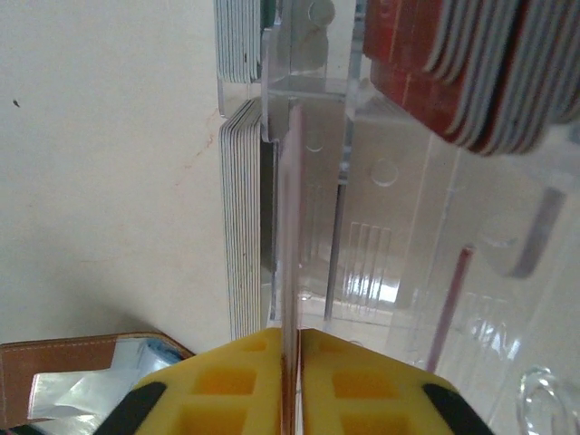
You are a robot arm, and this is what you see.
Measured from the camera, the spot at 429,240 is 14 cm away.
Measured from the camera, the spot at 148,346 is 23 cm away.
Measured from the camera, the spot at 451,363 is 16 cm away.
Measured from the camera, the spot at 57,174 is 20 cm away.
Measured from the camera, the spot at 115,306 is 23 cm away.
